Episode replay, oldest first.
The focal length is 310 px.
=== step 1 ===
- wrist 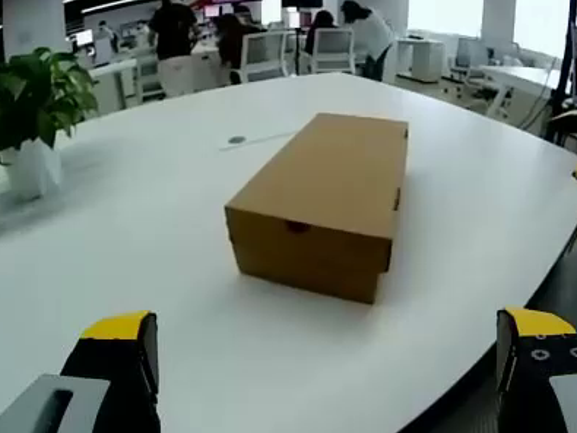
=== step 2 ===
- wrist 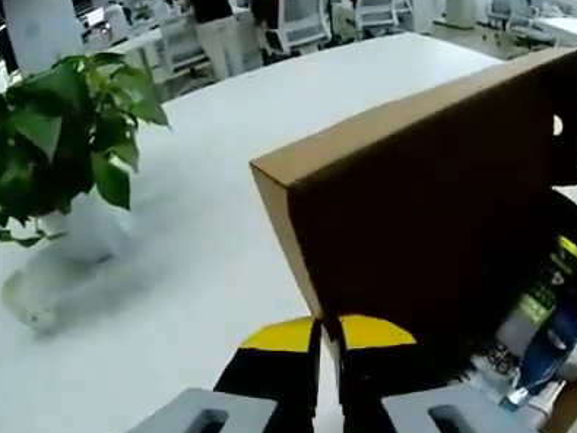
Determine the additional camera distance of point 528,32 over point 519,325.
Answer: 205.8 centimetres.
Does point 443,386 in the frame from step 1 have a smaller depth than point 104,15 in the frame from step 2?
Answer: Yes.
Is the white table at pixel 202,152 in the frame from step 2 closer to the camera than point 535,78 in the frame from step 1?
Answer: Yes.
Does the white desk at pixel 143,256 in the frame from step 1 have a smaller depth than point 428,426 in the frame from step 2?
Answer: No.
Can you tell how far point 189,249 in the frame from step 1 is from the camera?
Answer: 38.0 centimetres.
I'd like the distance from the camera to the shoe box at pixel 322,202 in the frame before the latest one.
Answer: 28.4 centimetres.
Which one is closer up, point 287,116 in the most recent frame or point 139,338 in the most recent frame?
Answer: Point 139,338 in the most recent frame.
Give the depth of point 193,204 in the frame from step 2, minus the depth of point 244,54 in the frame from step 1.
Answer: -198.9 centimetres.
